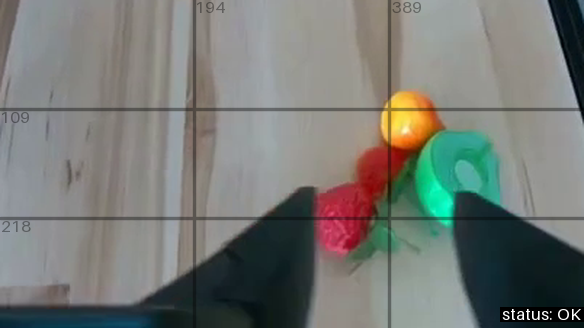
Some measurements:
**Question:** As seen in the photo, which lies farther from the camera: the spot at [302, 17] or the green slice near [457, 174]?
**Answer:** spot at [302, 17]

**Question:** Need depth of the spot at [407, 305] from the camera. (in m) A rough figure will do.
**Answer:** 0.23

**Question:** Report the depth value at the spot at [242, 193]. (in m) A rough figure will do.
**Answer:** 0.24

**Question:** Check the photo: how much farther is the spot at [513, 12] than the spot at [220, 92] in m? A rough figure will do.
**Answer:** 0.04

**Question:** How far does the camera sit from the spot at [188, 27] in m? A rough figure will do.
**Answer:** 0.27

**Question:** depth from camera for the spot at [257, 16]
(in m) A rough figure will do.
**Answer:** 0.28

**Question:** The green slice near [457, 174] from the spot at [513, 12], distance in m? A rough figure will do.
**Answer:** 0.15

